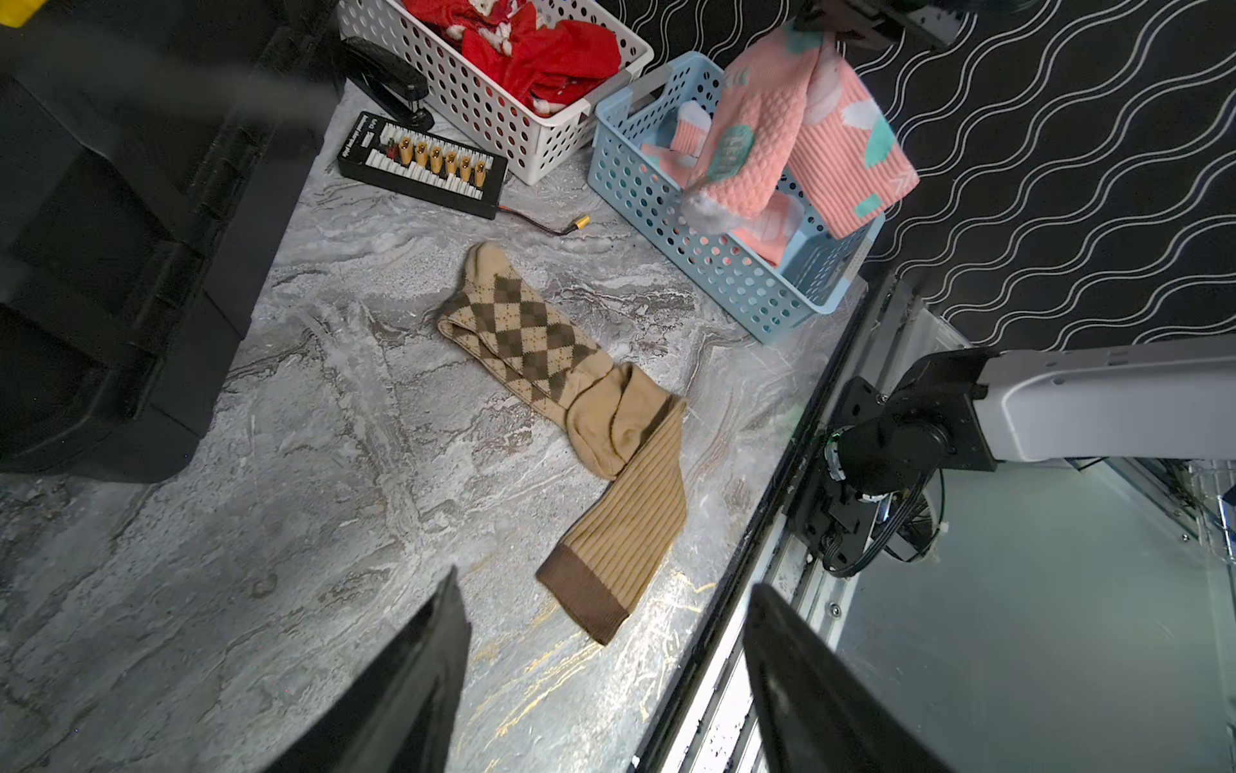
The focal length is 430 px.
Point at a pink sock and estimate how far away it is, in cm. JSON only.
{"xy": [757, 122], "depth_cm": 34.7}
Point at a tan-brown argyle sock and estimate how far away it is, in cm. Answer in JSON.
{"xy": [620, 417], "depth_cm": 37.1}
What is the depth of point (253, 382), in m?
0.309
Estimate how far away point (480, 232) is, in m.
0.420
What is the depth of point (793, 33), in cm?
33.8
